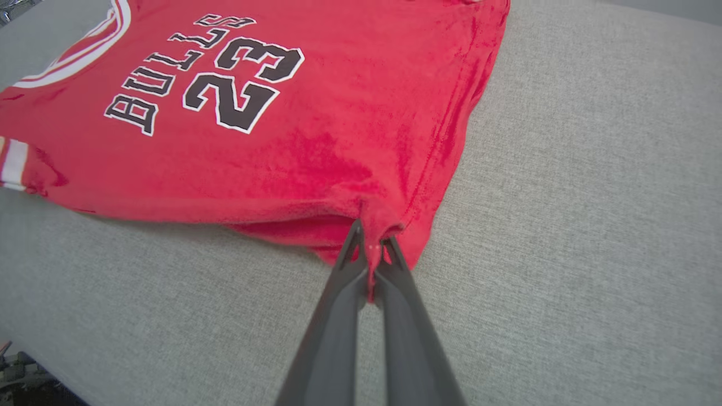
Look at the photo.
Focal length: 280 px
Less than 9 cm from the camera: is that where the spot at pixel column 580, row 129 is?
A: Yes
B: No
B
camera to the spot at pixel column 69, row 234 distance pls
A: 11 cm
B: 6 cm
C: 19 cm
C
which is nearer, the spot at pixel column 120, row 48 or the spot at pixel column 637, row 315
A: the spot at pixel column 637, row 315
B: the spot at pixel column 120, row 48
A
